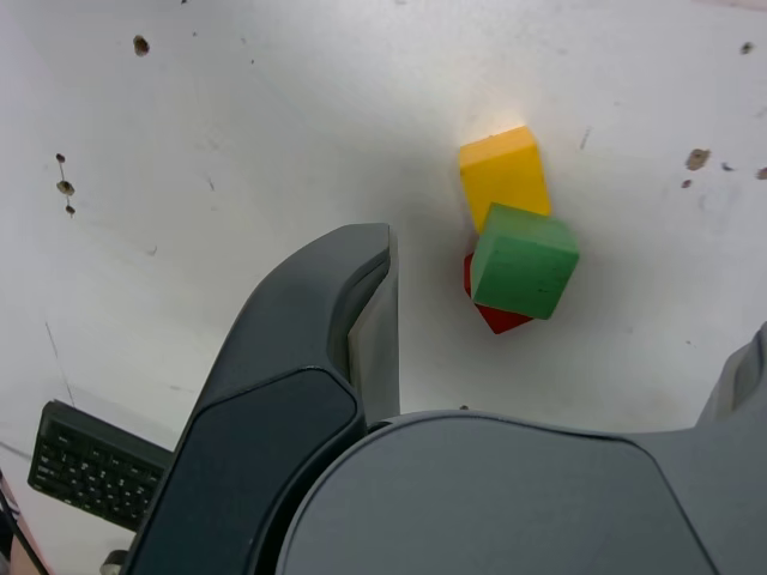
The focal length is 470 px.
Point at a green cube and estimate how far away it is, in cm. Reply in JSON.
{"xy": [525, 256], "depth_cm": 22.2}
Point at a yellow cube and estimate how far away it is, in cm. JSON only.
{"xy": [501, 170], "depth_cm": 24.2}
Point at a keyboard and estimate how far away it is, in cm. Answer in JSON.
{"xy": [91, 466], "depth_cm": 45.7}
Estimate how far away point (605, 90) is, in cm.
24.4
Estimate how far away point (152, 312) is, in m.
0.367
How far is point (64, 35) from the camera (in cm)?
26.3
